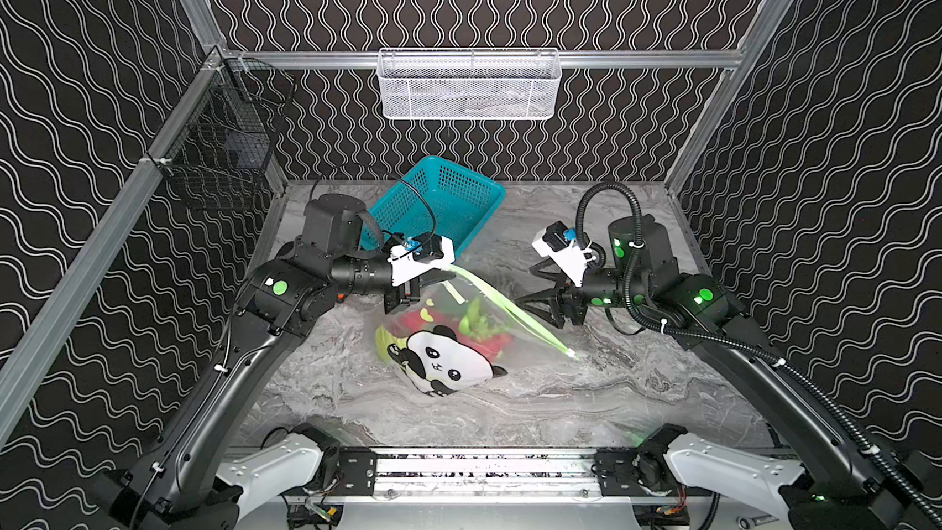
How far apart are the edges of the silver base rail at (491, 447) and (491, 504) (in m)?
0.092
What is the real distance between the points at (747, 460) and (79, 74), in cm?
107.0
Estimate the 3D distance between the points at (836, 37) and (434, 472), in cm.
106.6
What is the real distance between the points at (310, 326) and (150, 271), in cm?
47.5
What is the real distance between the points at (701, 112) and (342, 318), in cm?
105.0
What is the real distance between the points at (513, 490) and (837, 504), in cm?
48.8
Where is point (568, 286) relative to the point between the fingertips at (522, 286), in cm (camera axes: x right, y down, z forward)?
5.1, -1.2, -8.6
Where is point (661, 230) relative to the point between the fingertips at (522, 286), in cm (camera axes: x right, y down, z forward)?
14.6, -9.3, -16.5
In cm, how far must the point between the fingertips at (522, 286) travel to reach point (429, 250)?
24.9
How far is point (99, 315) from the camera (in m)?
0.637
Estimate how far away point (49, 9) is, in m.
0.547
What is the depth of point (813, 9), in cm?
77.8
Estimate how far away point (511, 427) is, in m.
0.814
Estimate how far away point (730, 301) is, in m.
0.485
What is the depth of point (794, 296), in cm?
80.9
